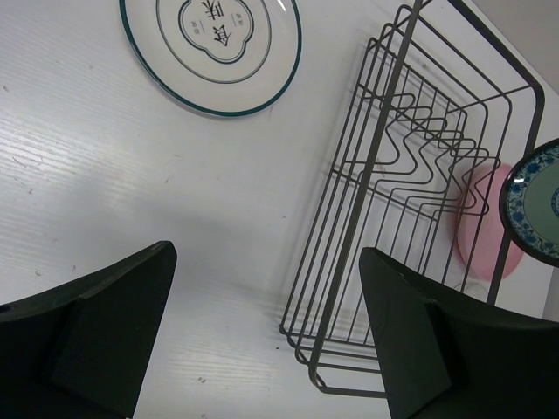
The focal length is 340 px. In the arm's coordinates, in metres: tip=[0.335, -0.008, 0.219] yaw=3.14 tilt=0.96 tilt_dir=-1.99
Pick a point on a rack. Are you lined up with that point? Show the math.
Rack: at (410, 193)
Going straight down, the gripper lands at: (166, 221)
Error right in the image ≈ 0.337 m
Error up in the image ≈ 0.033 m
Image right, in the arm's axes = (cos(yaw), sin(yaw)) = (cos(3.14), sin(3.14)) = (-1.000, 0.002)
Image up, in the arm's axes = (-sin(yaw), cos(yaw)) = (-0.002, -1.000)
Move = error right × image right + error up × image up = 0.337 × (-1.000, 0.002) + 0.033 × (-0.002, -1.000) = (-0.337, -0.032) m
Goal = tip + move = (0.335, -0.008) + (-0.337, -0.032) = (-0.002, -0.040) m
Length of the move = √((-0.337)² + (-0.032)²) = 0.339 m
Lined up (within 0.02 m)? 0.339 ≥ 0.02, so no
